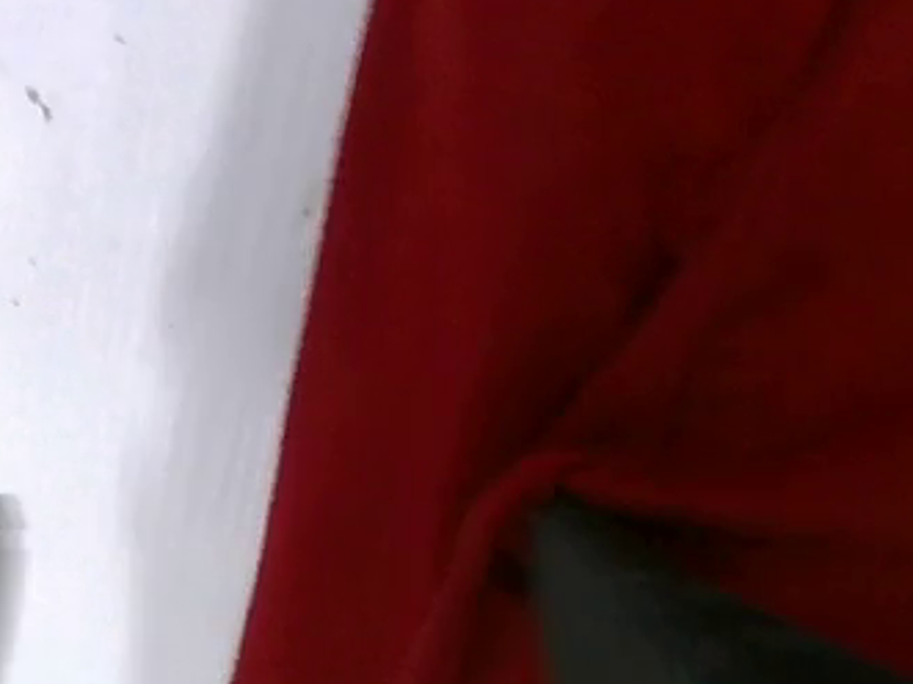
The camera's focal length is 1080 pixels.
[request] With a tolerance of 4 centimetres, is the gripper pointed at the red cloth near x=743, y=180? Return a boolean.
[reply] false
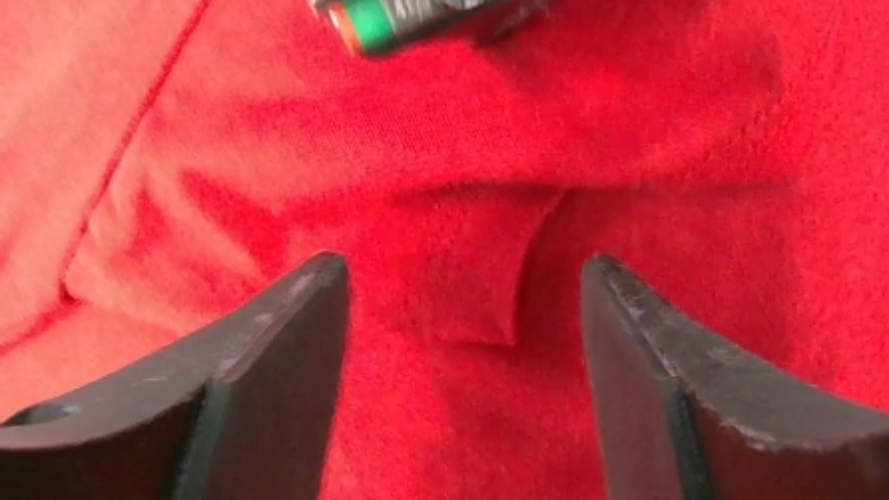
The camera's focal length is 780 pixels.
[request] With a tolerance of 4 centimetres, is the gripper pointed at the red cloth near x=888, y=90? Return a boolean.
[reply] false
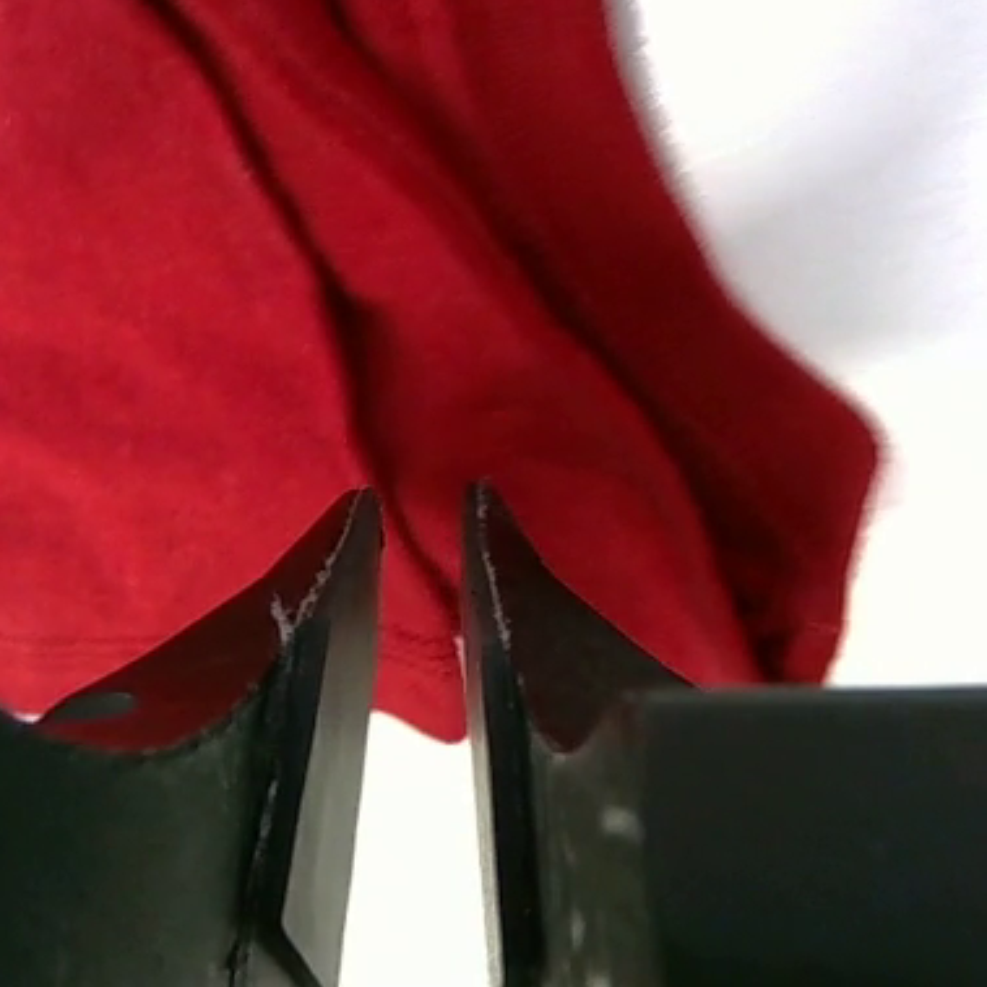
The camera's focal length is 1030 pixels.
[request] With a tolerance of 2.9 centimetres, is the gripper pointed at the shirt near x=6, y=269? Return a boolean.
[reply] false
